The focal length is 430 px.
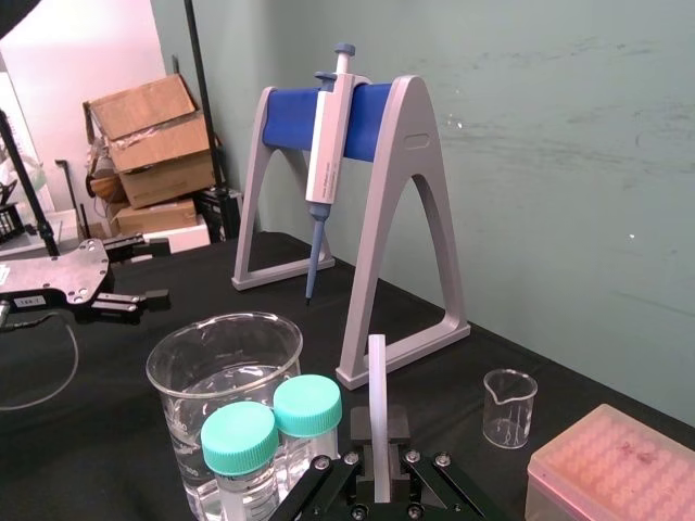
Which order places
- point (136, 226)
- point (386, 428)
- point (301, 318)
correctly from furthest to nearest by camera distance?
1. point (136, 226)
2. point (301, 318)
3. point (386, 428)

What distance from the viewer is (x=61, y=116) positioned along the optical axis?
2328 millimetres

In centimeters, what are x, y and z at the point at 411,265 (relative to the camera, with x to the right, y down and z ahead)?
(14.0, -0.5, 101.1)

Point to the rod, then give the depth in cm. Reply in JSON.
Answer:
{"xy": [377, 392], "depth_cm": 16.3}

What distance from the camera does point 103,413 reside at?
15.54 inches

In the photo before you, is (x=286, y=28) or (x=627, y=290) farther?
(x=286, y=28)

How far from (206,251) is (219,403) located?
610 millimetres

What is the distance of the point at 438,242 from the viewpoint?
0.436 m

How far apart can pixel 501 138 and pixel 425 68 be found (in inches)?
8.71

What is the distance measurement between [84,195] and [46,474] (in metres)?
2.601

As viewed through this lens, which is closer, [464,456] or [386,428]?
[386,428]

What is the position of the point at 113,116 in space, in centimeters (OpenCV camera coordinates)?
(-94.6, -59.9, 168.3)

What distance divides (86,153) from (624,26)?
269.0cm

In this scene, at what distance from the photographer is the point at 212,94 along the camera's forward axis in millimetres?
1867

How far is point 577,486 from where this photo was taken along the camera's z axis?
0.780 ft

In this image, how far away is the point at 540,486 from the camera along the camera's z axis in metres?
0.256

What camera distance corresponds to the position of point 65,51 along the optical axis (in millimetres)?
2245

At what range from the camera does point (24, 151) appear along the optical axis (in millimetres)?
2289
